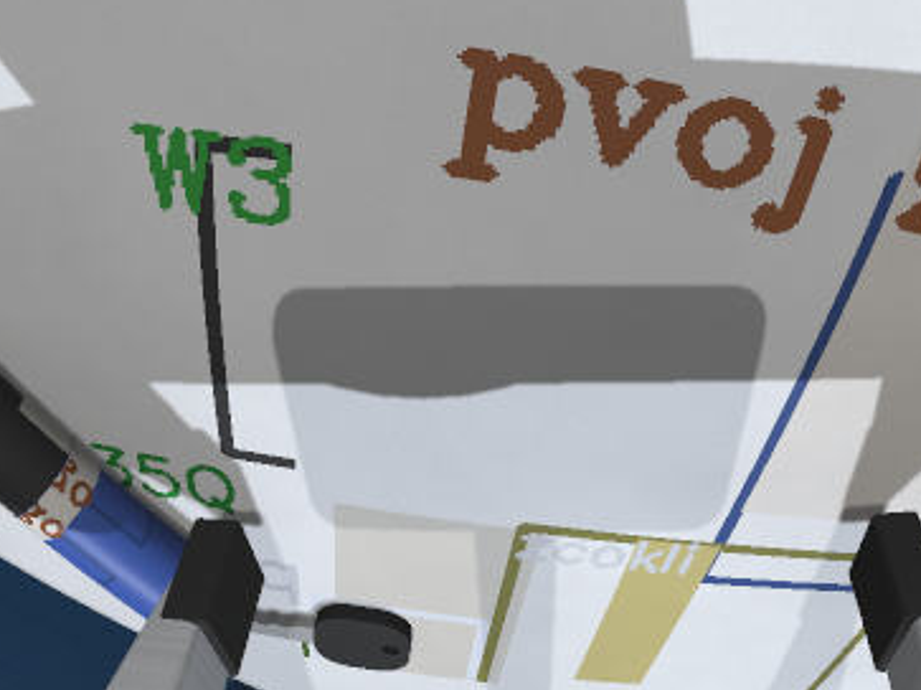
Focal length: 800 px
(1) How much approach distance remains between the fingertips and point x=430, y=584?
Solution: Around 1.0 centimeters
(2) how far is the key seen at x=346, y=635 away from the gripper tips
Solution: Around 5.9 centimeters
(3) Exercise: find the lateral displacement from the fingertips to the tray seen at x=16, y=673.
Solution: 12.2 centimeters left
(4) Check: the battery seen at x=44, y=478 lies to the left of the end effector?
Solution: Yes
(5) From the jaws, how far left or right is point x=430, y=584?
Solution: 2.5 centimeters left
